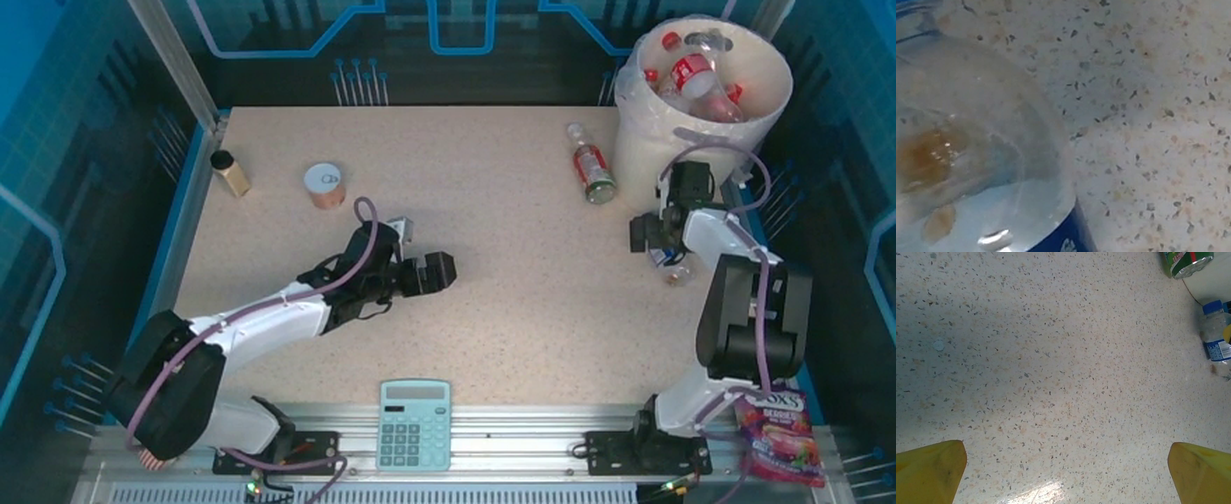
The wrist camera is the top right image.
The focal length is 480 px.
Prompt: What's the depth to the blue-capped bottle at column 958, row 213?
[1] 90 millimetres [2] 41 millimetres [3] 61 millimetres [4] 28 millimetres
Response: 1

Prompt: what depth is the spot at pixel column 978, row 36 at
[1] 313 millimetres [2] 146 millimetres
Response: 2

Prompt: Please give distance of the spot at pixel column 1165, row 147 from the blue-capped bottle at column 958, row 213.
[1] 45 millimetres [2] 448 millimetres [3] 208 millimetres [4] 97 millimetres
Response: 4

Prompt: Need to know the nearer one: the spot at pixel column 1165, row 147 or the spot at pixel column 1025, row 175.
[1] the spot at pixel column 1165, row 147 [2] the spot at pixel column 1025, row 175
Response: 2

Prompt: Could you tell me how far apart the spot at pixel column 1153, row 55 and the spot at pixel column 988, row 126 really are?
[1] 41 millimetres [2] 87 millimetres [3] 19 millimetres
Response: 2

Prompt: Please identify which of the spot at pixel column 988, row 126 and the spot at pixel column 1153, row 55 is nearest the camera.
[1] the spot at pixel column 988, row 126 [2] the spot at pixel column 1153, row 55
Response: 1

